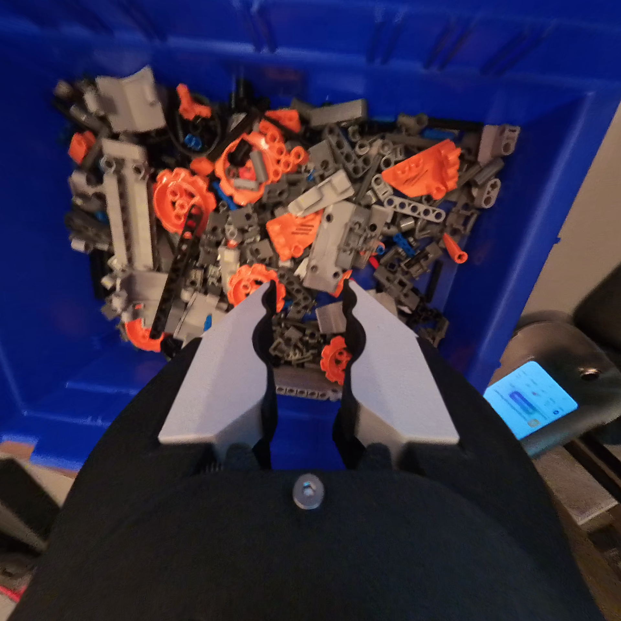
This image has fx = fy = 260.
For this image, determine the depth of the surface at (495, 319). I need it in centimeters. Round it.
15 centimeters

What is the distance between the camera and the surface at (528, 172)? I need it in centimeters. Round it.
13 centimeters

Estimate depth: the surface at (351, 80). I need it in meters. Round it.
0.12 meters

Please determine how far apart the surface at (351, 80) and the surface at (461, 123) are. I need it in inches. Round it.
3 inches

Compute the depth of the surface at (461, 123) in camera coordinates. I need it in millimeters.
142 millimeters

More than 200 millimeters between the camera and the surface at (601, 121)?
no

